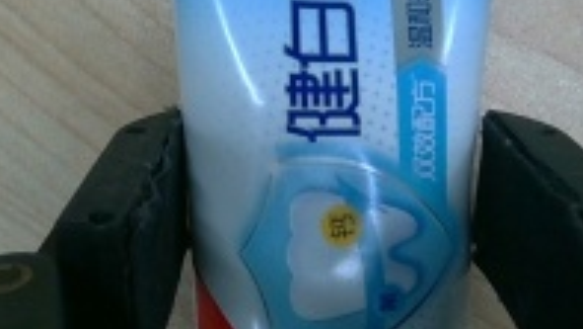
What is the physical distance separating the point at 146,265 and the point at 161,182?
1.0 cm

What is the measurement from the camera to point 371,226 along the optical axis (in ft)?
0.271

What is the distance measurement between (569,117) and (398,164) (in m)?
0.043

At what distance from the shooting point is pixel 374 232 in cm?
8.3

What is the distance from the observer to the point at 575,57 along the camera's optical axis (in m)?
0.111

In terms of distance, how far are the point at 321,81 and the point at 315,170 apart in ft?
0.048

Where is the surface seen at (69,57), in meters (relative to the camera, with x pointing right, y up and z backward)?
(-0.039, 0.019, -0.110)

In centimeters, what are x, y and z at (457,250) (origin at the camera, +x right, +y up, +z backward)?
(2.0, -1.0, -8.1)

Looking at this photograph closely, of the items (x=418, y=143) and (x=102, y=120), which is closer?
(x=418, y=143)

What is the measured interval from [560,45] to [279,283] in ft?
0.224

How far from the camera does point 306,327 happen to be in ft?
0.253

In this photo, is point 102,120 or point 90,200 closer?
point 90,200

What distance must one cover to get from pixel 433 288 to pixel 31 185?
0.238 feet

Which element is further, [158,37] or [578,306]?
[158,37]

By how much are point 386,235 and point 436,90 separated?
2.4cm

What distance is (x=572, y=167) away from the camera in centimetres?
7.7

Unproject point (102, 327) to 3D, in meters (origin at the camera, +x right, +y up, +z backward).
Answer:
(-0.020, -0.017, -0.069)

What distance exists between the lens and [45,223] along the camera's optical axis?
4.50 inches

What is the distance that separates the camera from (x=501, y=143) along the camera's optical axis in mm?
84

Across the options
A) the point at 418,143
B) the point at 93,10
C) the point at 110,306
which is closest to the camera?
the point at 110,306

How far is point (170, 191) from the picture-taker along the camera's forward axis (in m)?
0.080

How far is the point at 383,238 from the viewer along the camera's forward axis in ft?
0.264

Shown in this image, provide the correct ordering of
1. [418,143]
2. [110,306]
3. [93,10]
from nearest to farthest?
[110,306], [418,143], [93,10]
